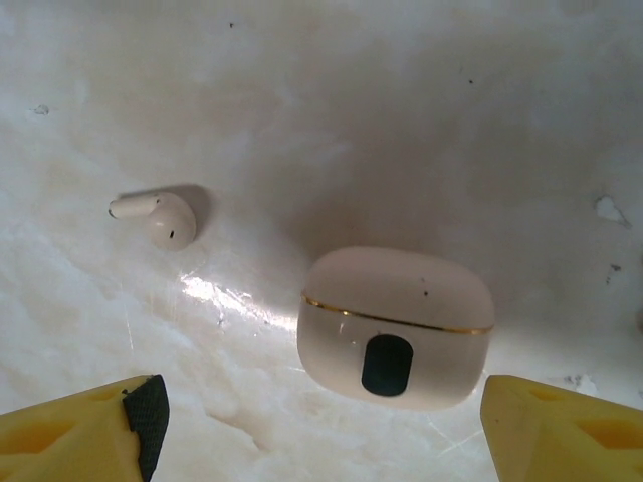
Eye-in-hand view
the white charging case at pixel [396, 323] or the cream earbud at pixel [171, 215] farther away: The cream earbud.
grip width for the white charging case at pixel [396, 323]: 5.2 cm.
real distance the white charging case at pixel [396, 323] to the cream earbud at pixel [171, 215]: 7.6 cm.
